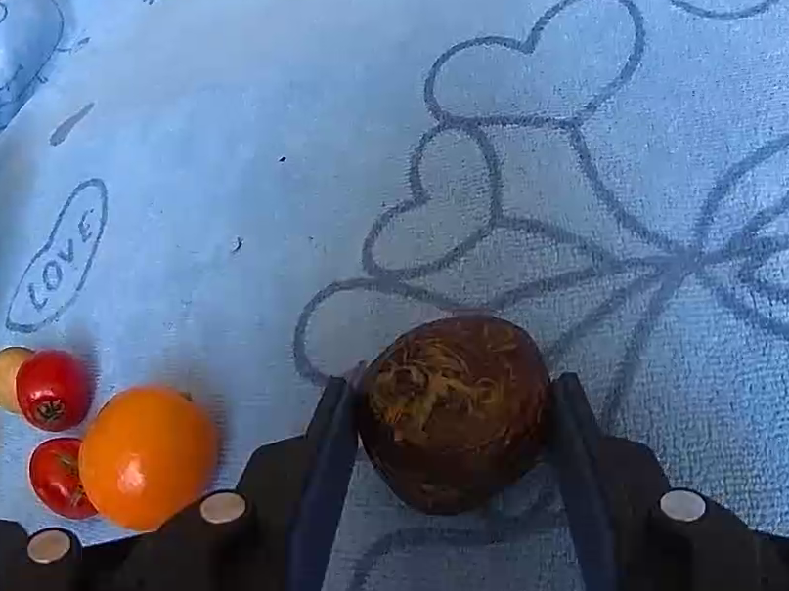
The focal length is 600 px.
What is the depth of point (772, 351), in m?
0.12
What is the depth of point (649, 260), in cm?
13.9
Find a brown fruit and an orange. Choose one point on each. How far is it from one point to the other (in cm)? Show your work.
Brown fruit: pixel (449, 407), depth ~ 10.8 cm
Orange: pixel (151, 451), depth ~ 12.6 cm
Difference across the image ~ 7.5 cm
Depth difference = 12.6 - 10.8 = 1.8 cm
Straight-line distance = sqrt(difference across the image**2 + depth difference**2) = sqrt(7.5**2 + 1.8**2) = 7.7 cm
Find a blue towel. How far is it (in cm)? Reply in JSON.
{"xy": [715, 77], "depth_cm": 16.4}
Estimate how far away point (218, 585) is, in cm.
6.2
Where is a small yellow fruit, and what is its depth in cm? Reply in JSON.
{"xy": [4, 368], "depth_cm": 17.5}
